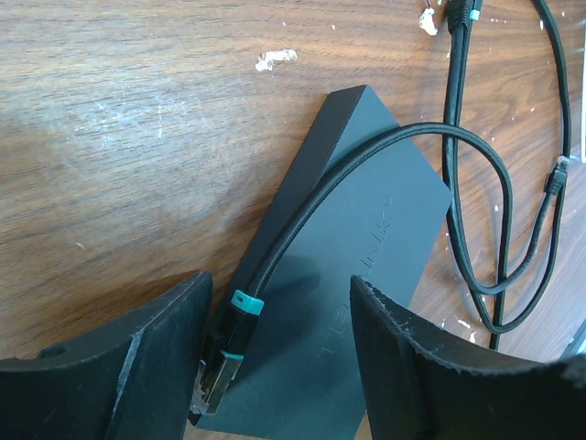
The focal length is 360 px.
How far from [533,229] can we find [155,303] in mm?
390

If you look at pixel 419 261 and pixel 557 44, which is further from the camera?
pixel 557 44

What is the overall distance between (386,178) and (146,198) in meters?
0.11

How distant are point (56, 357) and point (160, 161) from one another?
0.277 feet

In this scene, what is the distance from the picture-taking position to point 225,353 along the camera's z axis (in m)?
0.13

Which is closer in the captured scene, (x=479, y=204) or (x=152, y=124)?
(x=152, y=124)

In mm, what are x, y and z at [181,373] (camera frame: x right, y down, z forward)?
(-36, 47, 110)

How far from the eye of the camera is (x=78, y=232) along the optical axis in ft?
0.40

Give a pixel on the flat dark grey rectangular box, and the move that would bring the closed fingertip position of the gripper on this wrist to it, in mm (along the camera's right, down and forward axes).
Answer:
(366, 221), offset (40, -25, 19)

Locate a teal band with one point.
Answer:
(245, 301)

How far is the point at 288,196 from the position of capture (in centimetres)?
16.0

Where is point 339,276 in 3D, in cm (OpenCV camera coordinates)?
(1.8, 2.4, 16.0)

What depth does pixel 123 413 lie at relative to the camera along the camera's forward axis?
0.07 m

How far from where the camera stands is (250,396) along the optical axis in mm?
141

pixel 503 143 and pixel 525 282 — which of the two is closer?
pixel 503 143

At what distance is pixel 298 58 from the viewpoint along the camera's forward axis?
0.549 ft

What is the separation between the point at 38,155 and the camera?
11.2cm

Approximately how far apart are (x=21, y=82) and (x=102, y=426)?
4.03 inches

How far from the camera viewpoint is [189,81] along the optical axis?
138 mm
